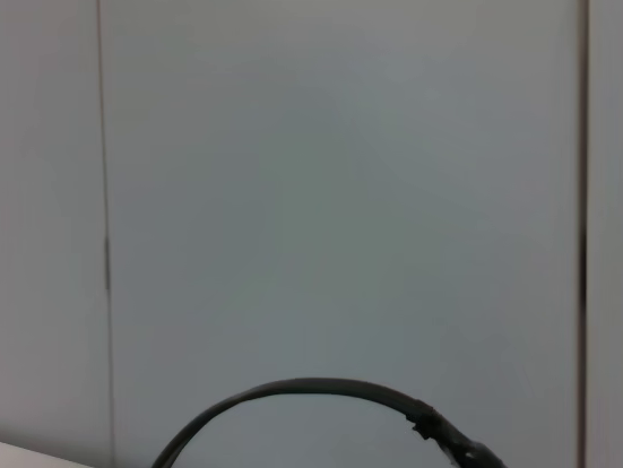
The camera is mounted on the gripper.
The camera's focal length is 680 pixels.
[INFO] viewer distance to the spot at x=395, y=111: 43.8 cm
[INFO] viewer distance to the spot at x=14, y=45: 62.9 cm
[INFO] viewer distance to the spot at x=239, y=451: 53.1 cm
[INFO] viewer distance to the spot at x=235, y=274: 51.9 cm
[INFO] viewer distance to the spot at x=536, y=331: 40.3 cm
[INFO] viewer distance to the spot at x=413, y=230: 43.9 cm
